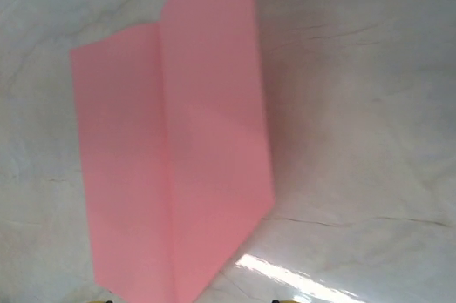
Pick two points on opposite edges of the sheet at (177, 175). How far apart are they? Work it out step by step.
Actual size ≈ 18.5 cm
Endpoints: (160, 18), (191, 302)
Size in the image = √((191 - 160)² + (302 - 18)²) = 286 px
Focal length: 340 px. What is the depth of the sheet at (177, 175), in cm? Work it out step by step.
Distance from the camera = focal length × actual size / size in the image = 340 × 18.5 / 286 = 22.0 cm
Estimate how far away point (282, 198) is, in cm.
18.0
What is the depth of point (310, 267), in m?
0.178
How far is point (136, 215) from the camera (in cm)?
25.2
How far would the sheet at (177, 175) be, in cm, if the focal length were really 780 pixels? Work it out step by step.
Distance from the camera = focal length × actual size / size in the image = 780 × 18.5 / 286 = 50.5 cm
